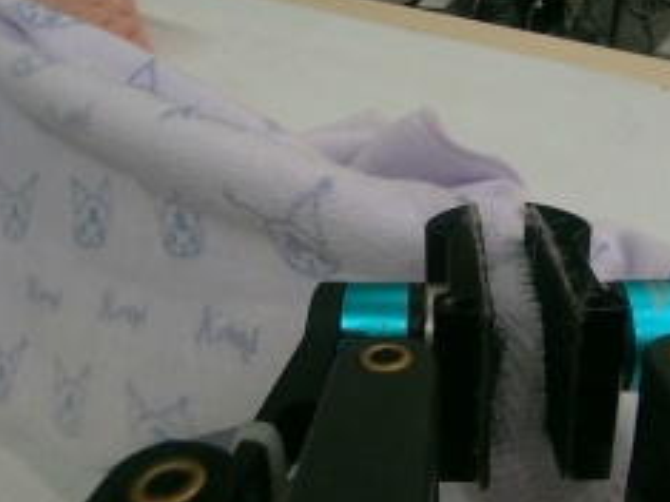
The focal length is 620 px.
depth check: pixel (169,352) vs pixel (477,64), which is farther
pixel (477,64)
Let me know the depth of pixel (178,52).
516 millimetres
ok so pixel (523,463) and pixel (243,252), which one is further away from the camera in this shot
pixel (243,252)
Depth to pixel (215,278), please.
177 millimetres
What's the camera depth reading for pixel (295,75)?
457 millimetres
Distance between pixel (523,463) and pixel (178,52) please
488 millimetres
